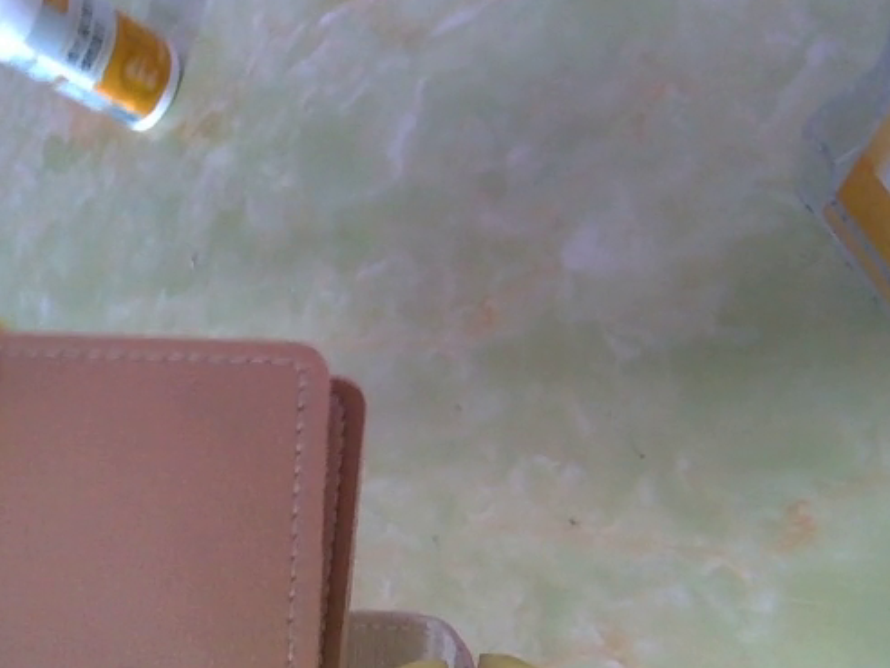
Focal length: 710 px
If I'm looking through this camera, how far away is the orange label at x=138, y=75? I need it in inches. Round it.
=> 14 in
